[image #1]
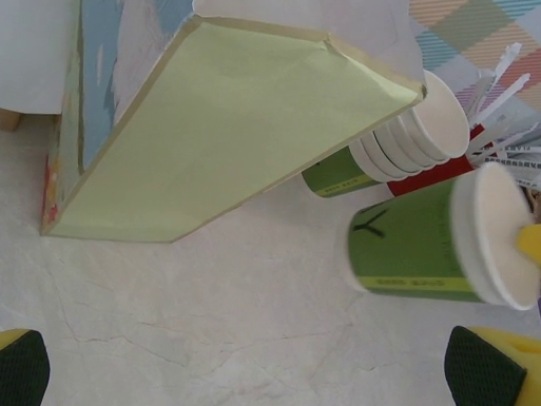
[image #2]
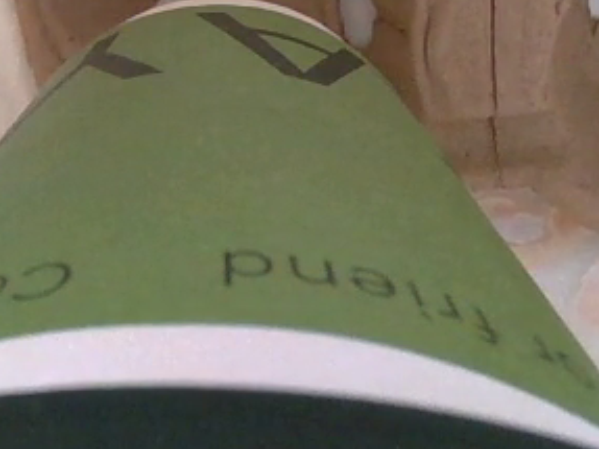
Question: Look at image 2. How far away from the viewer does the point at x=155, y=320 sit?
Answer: About 6.1 cm.

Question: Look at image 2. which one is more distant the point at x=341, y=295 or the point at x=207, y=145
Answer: The point at x=207, y=145.

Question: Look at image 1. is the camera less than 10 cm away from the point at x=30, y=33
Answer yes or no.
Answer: No.

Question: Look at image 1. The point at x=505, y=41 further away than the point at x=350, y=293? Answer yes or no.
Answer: Yes.

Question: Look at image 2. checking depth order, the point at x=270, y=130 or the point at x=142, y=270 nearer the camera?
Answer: The point at x=142, y=270.

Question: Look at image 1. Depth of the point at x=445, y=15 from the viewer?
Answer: About 63.4 cm.

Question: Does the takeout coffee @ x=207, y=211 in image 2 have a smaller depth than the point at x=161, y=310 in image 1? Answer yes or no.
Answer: Yes.

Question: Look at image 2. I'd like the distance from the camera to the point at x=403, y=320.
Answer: About 6.7 cm.

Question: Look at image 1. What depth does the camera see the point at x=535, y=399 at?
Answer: About 7.0 cm.

